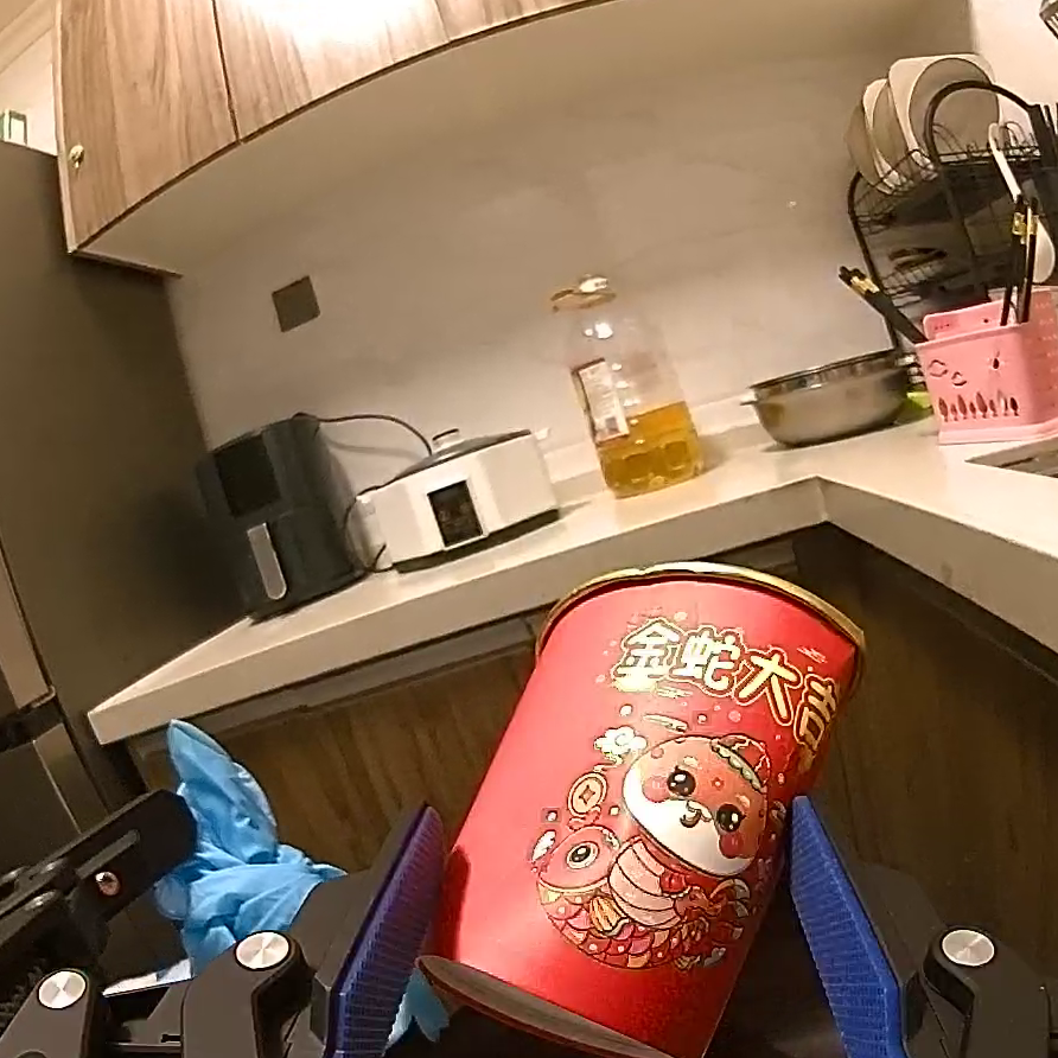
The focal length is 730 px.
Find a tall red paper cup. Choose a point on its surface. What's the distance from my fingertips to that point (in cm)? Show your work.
Where the fingertips would meet: at (618, 831), depth ≈ 12.9 cm
Tall red paper cup: at (611, 874), depth ≈ 10.2 cm
Forward = object depth - fingertip depth = 10.2 - 12.9 = -2.7 cm
Right of the fingertips ≈ -0.1 cm
Down from the fingertips ≈ -0.1 cm
Straight-line distance = sqrt(forward^2 + right^2 + down^2) = sqrt((-2.7)^2 + (-0.1)^2 + (-0.1)^2) = 2.7 cm
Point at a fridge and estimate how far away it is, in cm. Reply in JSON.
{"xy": [31, 565], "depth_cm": 73.6}
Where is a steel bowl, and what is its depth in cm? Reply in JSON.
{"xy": [842, 399], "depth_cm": 96.8}
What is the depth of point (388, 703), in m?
0.788
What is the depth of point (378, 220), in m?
1.126
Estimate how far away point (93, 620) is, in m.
0.846
